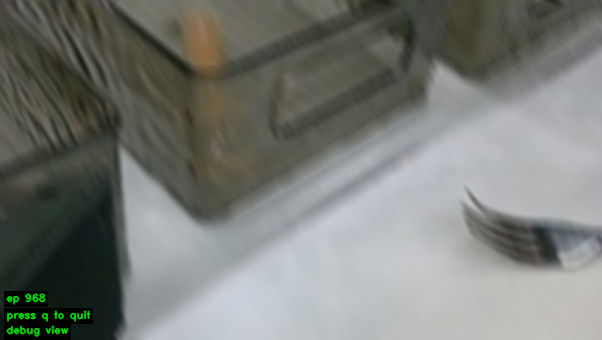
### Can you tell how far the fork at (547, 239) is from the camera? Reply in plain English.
Roughly 285 mm from the viewpoint.

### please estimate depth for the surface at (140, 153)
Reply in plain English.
Roughly 293 mm from the viewpoint.

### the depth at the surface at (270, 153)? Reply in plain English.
Around 279 mm.

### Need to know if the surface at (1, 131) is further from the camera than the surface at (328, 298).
Yes

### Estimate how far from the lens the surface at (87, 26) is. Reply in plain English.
It's 279 mm away.

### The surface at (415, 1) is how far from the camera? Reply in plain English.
The camera is 288 mm from the surface at (415, 1).

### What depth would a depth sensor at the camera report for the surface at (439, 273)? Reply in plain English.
Looks like 271 mm.

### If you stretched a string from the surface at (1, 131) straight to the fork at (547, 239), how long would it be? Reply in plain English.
About 247 mm apart.

